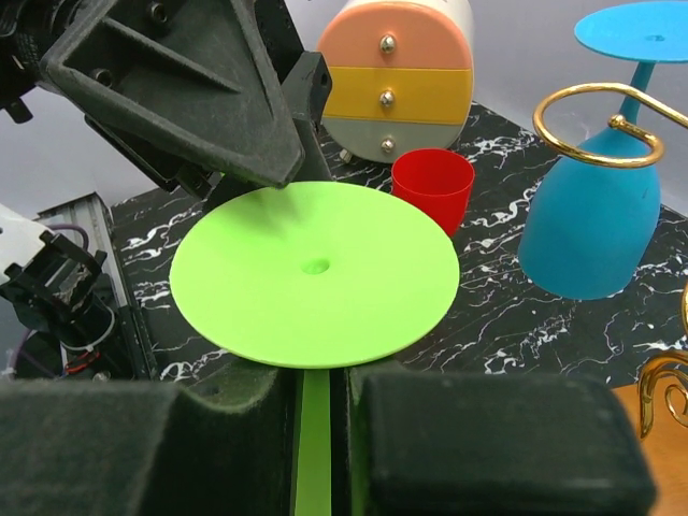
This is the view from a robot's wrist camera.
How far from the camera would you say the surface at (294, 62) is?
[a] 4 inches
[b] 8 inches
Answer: b
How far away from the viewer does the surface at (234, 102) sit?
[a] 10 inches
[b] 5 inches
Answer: b
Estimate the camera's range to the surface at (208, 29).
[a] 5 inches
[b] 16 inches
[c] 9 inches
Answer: a
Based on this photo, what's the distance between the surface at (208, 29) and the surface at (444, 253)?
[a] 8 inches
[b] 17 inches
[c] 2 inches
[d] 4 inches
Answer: d
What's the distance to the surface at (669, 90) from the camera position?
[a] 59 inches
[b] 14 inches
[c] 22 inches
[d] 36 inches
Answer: c
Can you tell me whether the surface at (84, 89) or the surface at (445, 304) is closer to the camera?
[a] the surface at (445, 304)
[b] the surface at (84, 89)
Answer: a
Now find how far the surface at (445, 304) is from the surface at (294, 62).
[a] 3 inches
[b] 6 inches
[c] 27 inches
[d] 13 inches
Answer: b
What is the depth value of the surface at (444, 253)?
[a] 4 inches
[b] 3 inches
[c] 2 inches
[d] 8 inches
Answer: a
